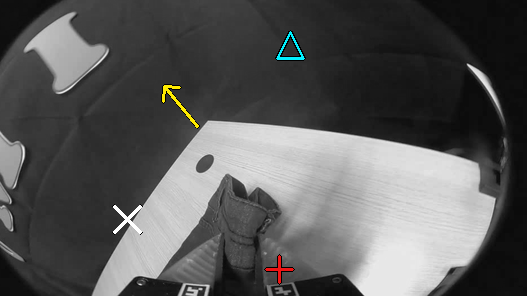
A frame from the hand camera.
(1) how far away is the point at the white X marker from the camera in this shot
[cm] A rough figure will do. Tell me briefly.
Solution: Around 39 cm.
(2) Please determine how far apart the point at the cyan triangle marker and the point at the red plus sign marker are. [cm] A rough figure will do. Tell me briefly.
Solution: 69 cm or so.
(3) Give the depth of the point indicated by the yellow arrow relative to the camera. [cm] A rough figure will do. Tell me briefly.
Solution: About 41 cm from the camera.
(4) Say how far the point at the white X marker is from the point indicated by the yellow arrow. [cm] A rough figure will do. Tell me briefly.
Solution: About 46 cm.
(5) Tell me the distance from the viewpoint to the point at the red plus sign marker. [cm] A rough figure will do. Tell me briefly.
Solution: 9 cm or so.
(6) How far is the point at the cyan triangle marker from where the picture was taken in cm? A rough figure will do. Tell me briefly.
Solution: Around 55 cm.
